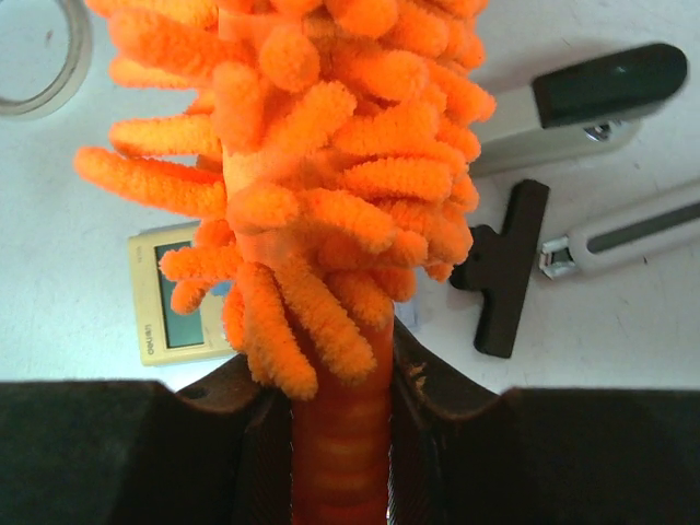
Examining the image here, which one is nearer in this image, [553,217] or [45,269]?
[553,217]

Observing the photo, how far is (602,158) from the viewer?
9.68 inches

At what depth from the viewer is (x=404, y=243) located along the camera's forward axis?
0.079 meters

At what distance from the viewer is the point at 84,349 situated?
0.268m

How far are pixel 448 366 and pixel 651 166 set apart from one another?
0.744ft

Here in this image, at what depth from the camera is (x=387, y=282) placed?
88 millimetres

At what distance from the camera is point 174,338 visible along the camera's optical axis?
0.816 ft

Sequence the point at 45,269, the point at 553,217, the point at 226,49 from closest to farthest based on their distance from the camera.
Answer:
1. the point at 226,49
2. the point at 553,217
3. the point at 45,269

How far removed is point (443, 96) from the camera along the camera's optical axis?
8.1cm

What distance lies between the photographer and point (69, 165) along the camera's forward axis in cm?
27.4

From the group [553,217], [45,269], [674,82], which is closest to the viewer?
[674,82]

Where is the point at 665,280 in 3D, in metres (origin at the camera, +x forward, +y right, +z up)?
(0.240, 0.177, -0.007)

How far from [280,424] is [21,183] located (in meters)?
0.292

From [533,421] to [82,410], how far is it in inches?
1.40

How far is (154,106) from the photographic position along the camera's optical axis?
0.889ft

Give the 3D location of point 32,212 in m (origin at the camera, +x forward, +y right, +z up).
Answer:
(0.275, -0.203, 0.035)

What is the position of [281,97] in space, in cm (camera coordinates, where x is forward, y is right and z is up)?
(7.4, -1.1, 2.9)

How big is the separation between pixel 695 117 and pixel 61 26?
1.277ft

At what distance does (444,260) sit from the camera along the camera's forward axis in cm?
9.0

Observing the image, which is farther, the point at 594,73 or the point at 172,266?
the point at 594,73

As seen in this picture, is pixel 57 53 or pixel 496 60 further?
pixel 57 53

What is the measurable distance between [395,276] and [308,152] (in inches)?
1.16

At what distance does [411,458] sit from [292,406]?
0.030 meters
